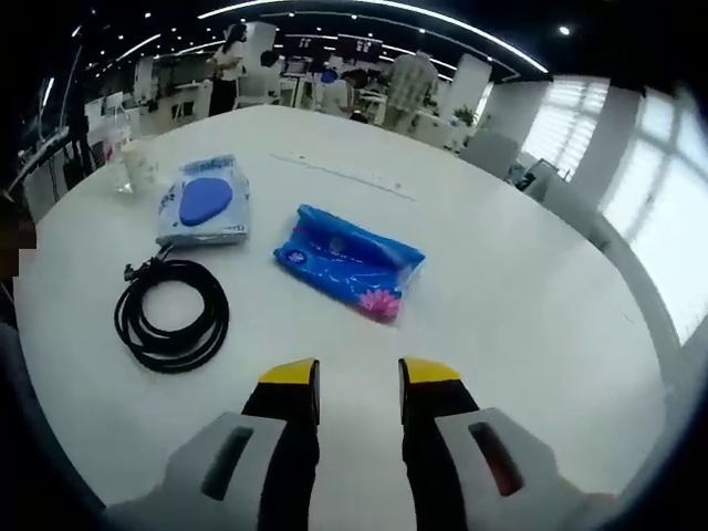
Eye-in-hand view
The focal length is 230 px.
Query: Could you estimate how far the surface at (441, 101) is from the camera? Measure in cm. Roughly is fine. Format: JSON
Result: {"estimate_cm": 411}
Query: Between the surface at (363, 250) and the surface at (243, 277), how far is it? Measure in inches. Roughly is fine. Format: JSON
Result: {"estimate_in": 5}
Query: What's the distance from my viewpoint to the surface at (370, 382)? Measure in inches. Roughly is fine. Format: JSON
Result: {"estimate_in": 6}
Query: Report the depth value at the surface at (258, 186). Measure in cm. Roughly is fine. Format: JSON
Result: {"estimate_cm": 32}
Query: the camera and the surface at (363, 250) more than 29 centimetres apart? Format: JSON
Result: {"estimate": false}
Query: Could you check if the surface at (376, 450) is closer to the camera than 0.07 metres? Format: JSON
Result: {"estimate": false}
